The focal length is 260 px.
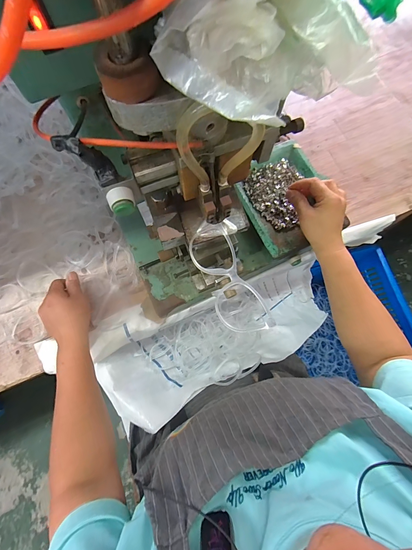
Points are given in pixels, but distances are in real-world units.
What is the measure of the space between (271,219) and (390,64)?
53.9cm

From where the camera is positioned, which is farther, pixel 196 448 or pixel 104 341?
pixel 104 341

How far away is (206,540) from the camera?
202 millimetres

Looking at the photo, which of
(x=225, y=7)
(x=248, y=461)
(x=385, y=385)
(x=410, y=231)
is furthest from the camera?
(x=410, y=231)

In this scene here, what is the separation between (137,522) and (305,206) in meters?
0.41

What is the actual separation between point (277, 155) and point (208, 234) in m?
0.27

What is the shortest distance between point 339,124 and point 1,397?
1.48m

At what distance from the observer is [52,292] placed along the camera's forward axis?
1.353 feet

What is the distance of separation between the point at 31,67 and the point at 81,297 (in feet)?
0.98

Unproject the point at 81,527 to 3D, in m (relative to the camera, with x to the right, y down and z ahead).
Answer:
(-0.121, 0.245, 0.256)

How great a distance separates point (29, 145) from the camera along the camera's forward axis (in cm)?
44.8

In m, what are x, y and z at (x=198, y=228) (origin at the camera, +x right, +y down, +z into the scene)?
(-0.009, -0.055, 0.313)

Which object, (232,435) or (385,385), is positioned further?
(385,385)

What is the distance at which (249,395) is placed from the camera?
12.49 inches

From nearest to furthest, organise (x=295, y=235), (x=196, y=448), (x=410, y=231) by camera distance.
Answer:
(x=196, y=448)
(x=295, y=235)
(x=410, y=231)

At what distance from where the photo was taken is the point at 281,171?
1.524 feet

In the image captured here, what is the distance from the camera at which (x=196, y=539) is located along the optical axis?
0.20 m

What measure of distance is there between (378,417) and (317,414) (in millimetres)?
52

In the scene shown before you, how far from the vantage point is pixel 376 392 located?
274 mm

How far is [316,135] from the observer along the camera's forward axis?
0.58 metres

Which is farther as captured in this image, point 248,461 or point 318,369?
point 318,369

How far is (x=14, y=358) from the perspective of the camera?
1.491 ft

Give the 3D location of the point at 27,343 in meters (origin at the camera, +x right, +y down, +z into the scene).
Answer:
(-0.310, 0.119, 0.456)
